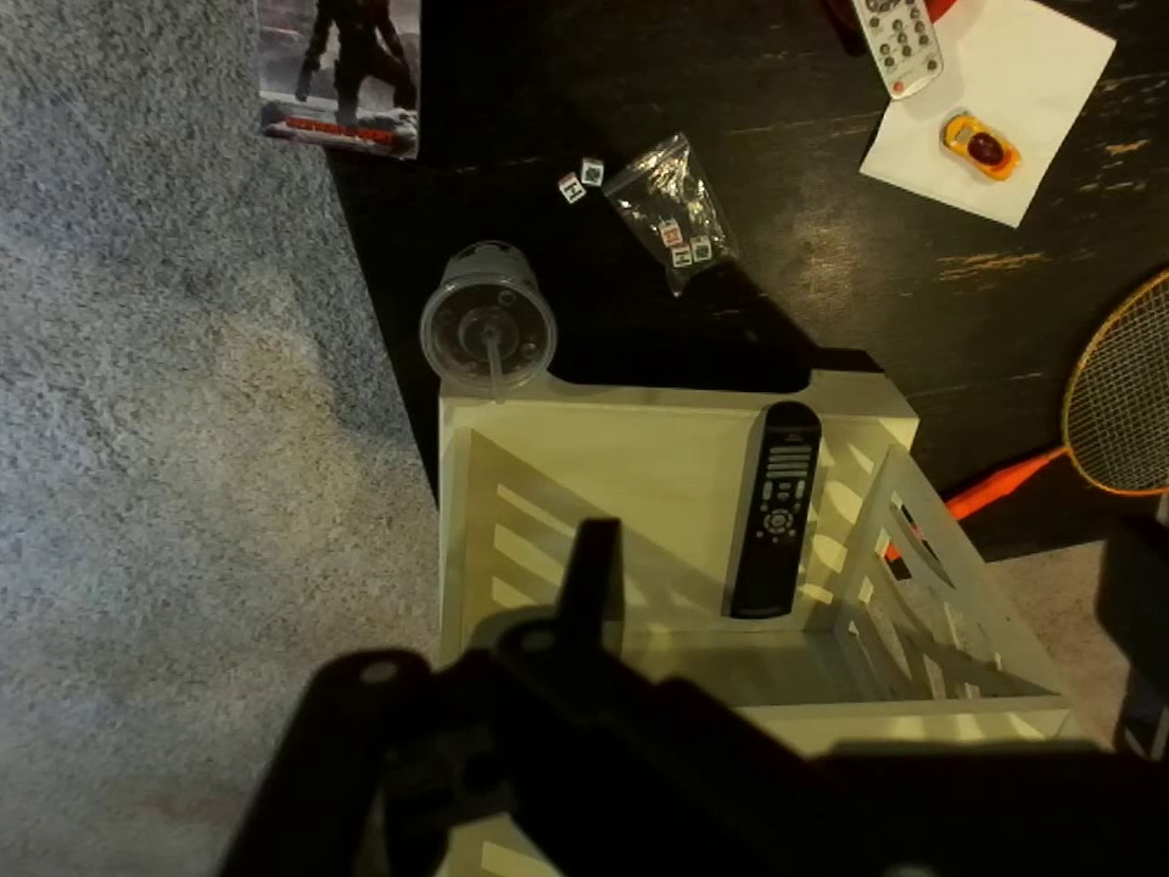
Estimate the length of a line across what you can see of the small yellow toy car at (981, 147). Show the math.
Actual span ≈ 7.1 cm
Edge pixels: (947, 122), (1012, 169)
Span in pixels = √((1012 − 947)² + (169 − 122)²) = 80 px
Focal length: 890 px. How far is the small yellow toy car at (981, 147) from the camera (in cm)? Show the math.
Depth = focal length × actual span / span in pixels = 890 × 7.1 / 80 = 79.0 cm
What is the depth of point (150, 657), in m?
1.877
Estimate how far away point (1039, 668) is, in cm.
58.1
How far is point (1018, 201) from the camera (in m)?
0.802
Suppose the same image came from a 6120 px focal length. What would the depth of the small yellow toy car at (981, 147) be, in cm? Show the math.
Depth = focal length × actual span / span in pixels = 6120 × 7.1 / 80 = 543.1 cm
